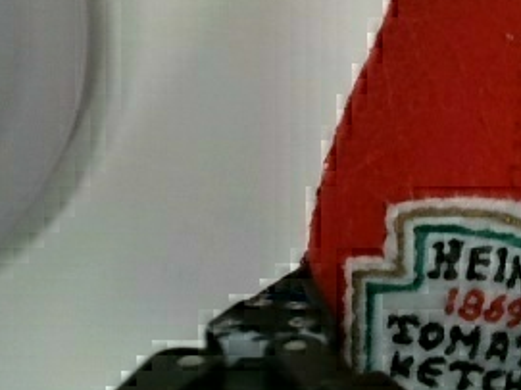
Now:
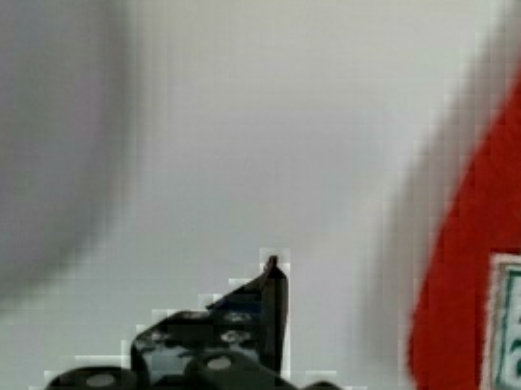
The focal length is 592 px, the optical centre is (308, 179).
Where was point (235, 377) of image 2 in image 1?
on the gripper
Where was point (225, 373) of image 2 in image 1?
on the gripper
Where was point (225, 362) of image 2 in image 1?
on the gripper
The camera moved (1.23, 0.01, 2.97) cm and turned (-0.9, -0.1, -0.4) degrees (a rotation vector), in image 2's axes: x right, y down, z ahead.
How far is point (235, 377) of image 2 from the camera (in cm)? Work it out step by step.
Match in image 1: it moves with the camera, so can't triangulate
Depth ≈ 9.8 cm
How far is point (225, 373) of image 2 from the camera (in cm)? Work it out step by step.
Match in image 1: it moves with the camera, so can't triangulate
Depth ≈ 9.9 cm
